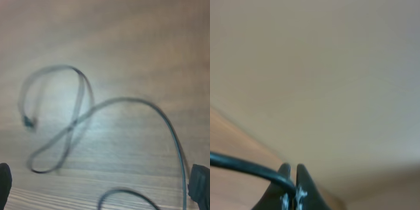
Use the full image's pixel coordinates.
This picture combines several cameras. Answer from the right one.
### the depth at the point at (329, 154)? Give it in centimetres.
85.6 centimetres

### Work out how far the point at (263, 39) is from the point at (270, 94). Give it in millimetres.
171 millimetres

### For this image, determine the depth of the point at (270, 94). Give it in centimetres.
57.2 centimetres

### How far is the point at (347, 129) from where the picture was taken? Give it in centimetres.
76.2 centimetres

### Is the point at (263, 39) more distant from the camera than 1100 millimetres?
no

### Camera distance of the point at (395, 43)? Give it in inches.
21.6 inches

